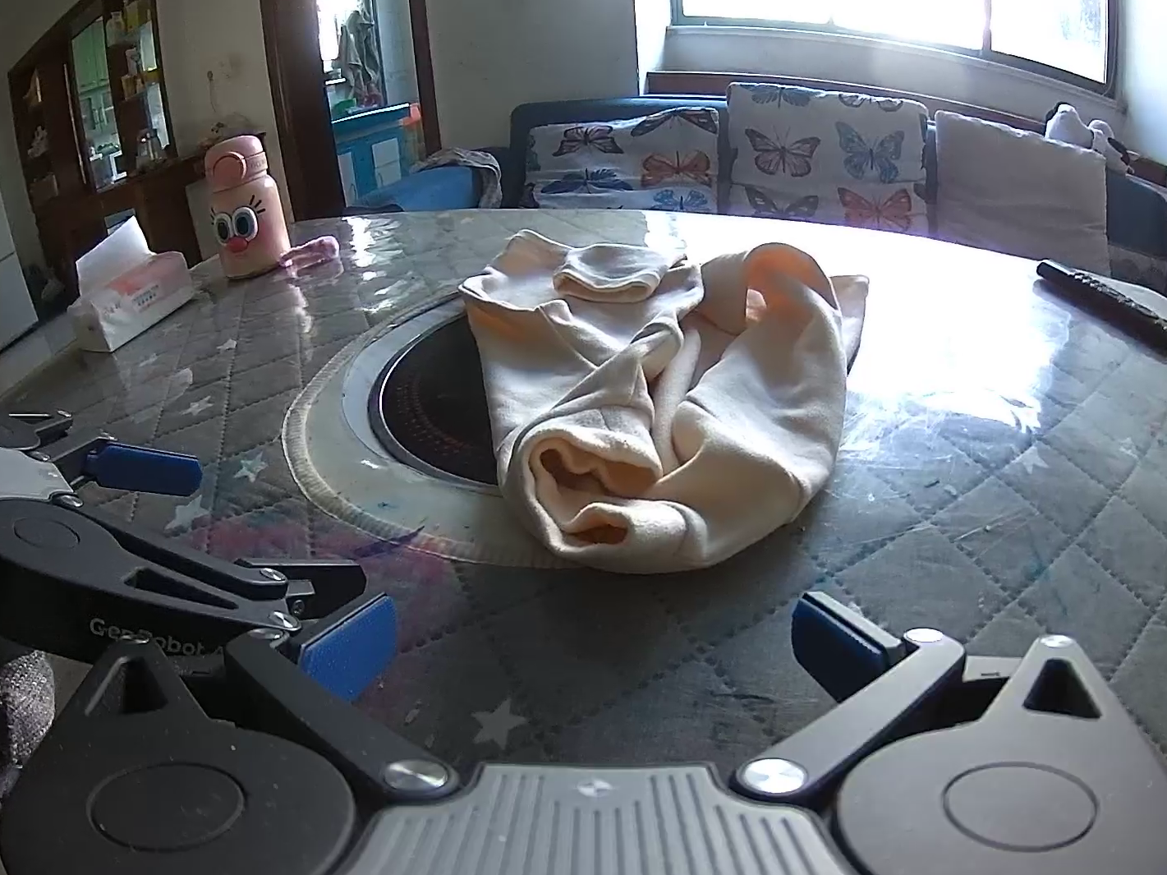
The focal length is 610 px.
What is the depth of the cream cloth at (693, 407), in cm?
29.6
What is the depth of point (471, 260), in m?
0.512
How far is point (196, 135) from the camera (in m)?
2.299
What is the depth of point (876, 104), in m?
1.407
